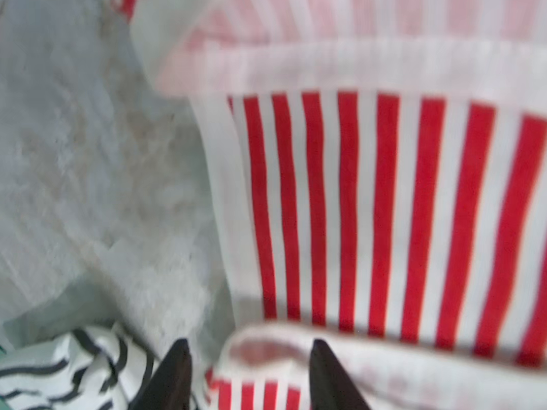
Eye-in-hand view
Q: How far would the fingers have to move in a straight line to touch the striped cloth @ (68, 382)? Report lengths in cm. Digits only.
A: 16
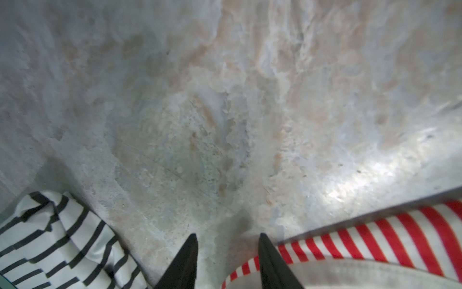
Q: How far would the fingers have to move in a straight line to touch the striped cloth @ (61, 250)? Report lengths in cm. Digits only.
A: 15
